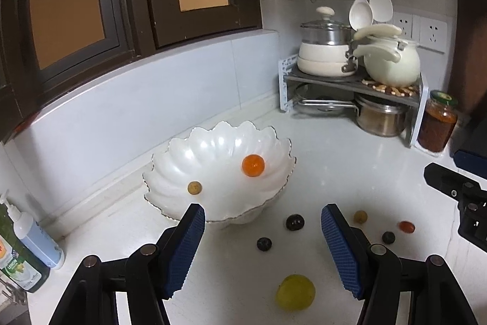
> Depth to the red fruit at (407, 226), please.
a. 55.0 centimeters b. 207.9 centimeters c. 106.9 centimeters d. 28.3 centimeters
d
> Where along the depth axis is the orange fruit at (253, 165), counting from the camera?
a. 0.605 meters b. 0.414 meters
b
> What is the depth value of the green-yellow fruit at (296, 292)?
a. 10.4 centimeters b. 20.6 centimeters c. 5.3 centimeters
b
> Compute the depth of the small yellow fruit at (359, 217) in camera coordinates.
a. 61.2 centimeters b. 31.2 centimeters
b
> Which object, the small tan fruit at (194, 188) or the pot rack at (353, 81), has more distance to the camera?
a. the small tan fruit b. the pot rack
b
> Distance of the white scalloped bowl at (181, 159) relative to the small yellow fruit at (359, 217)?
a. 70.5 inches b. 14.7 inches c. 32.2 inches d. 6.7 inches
b
